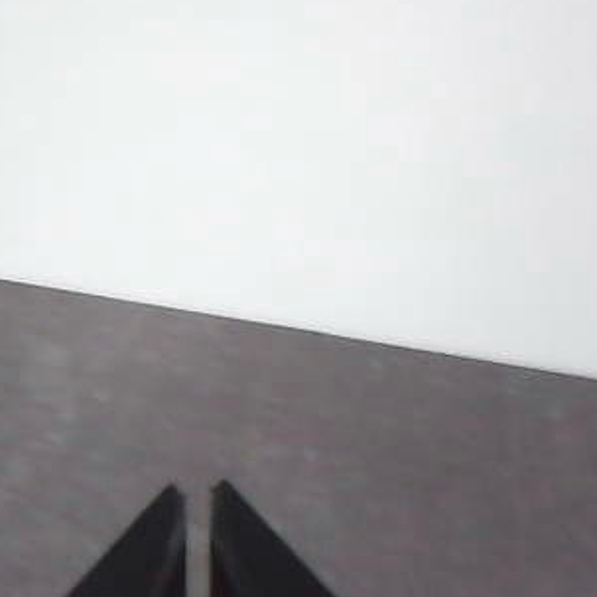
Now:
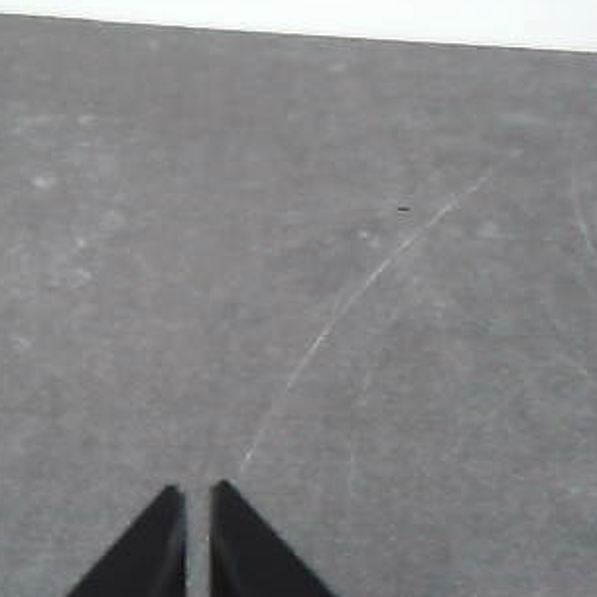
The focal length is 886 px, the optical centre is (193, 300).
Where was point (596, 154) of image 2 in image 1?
out of view
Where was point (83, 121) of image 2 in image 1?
[310, 458]
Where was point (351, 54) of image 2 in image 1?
[571, 397]
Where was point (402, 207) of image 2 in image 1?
out of view
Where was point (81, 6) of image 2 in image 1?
[316, 322]
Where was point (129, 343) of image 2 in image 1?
out of view
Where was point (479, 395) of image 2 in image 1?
out of view
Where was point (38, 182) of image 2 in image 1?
hidden
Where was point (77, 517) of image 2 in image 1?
out of view
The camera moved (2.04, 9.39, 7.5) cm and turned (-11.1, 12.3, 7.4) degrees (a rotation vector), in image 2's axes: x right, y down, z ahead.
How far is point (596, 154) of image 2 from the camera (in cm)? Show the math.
Same point in image 1: out of view, so can't triangulate
Depth by eye ≈ 54.9 cm
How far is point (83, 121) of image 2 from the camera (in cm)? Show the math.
Same point in image 1: (310, 458)
Lens distortion: small
Without the rotation = (310, 458) rotated by (11.1, -12.3, -7.4) degrees = (127, 280)
Parallax in y = 280 - 121 = 159 px
Pixels from centre = 280 - 300 = -20 px
Depth = (focal length × move down - pixels from centre × move ahead) / parallax = (886 × 9.39 - (-20) × 7.5) / 159 = (8319.54 - (-150)) / 159 = 8469.54 / 159 = 53.3 cm
